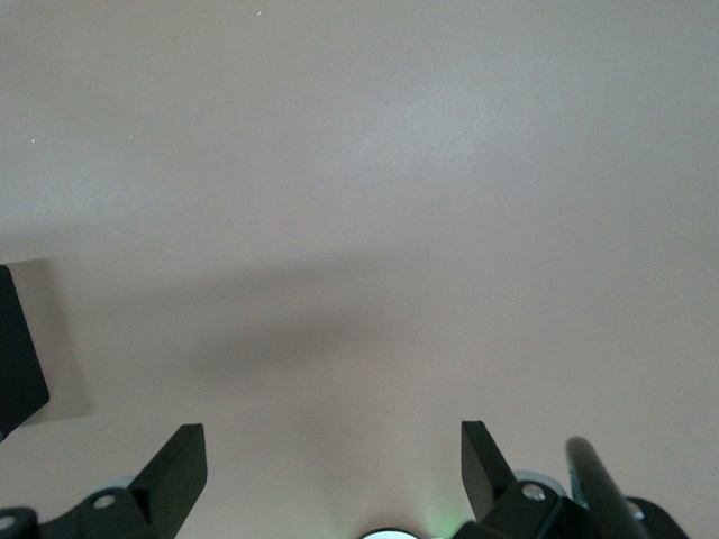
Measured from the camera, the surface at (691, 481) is 25.7in away.
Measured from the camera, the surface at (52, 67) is 22.6in away.
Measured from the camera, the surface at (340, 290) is 24.3in away.
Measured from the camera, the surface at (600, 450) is 25.5in away.
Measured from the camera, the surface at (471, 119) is 22.4in away.
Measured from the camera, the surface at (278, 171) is 23.2in away.
